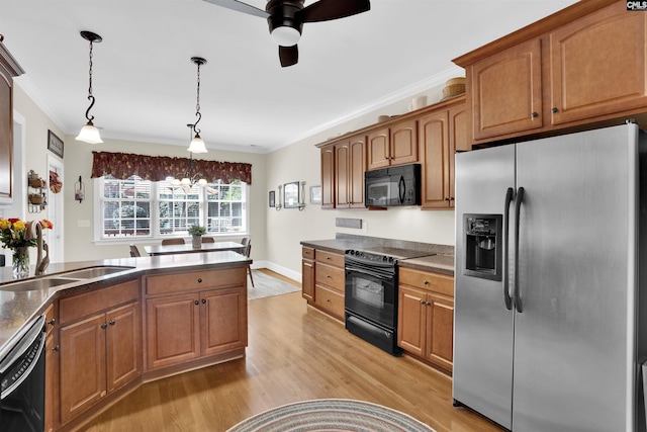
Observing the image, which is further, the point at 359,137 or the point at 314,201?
the point at 314,201

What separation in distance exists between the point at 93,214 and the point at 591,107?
6.93 metres

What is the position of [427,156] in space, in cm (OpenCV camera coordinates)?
(100, -58, 316)

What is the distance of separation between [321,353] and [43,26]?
3.56 metres

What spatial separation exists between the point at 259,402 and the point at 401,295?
147cm

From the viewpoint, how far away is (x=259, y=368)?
9.36 ft

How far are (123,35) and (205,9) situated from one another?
861mm

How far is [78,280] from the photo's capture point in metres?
2.16

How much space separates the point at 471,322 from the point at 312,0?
249cm

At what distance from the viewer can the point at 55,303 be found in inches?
74.7

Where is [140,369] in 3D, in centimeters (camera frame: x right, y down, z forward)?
(-142, 119, 253)

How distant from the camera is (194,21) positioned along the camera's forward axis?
2441 mm

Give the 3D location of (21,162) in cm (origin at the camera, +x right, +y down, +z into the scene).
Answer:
(-322, -57, 348)

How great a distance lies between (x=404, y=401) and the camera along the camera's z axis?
7.76 ft

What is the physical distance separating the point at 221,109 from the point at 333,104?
1.57m

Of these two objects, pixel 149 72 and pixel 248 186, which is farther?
pixel 248 186

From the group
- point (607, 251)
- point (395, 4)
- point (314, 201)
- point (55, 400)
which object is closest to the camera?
point (607, 251)

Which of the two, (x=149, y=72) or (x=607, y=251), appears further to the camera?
(x=149, y=72)

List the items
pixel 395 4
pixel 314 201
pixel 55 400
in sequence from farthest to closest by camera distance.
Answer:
pixel 314 201
pixel 395 4
pixel 55 400

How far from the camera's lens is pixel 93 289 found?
82.8 inches

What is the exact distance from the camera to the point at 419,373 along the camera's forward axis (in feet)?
9.03

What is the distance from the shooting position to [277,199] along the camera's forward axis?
7023 mm

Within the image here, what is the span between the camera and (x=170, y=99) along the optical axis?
13.6ft
